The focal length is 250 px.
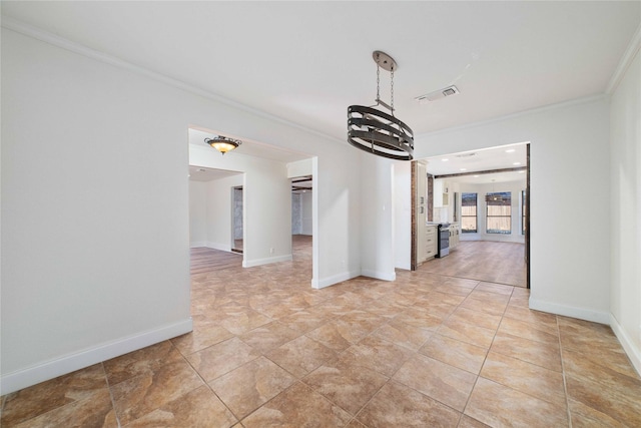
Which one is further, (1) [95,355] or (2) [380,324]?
(2) [380,324]

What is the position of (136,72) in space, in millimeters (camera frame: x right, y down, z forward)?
(-1735, -1334, 2389)

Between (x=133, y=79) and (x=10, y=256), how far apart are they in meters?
1.73

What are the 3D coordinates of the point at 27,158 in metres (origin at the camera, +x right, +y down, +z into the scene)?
(-2.19, -0.41, 1.89)

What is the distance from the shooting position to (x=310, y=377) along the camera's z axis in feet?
6.38

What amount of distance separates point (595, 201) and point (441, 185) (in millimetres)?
6498

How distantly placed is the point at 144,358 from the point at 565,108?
210 inches

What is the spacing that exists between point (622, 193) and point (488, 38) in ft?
6.86

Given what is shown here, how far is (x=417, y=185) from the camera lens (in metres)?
5.42

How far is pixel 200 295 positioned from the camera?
3908 millimetres

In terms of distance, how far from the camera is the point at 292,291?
4.12 metres

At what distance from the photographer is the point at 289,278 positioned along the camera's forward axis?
4957mm

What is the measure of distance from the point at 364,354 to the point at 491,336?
1.39 meters

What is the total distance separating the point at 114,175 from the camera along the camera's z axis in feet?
7.43

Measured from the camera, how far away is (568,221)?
312 centimetres

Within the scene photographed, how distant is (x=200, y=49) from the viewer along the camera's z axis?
83.4 inches

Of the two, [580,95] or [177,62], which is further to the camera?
[580,95]

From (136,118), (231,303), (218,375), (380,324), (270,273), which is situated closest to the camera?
(218,375)

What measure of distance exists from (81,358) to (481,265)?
22.9 feet

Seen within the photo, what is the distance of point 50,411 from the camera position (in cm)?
162

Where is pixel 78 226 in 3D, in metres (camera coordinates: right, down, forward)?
(-2.00, 0.10, 2.09)

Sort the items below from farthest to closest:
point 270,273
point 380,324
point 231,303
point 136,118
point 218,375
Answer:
point 270,273 → point 231,303 → point 380,324 → point 136,118 → point 218,375
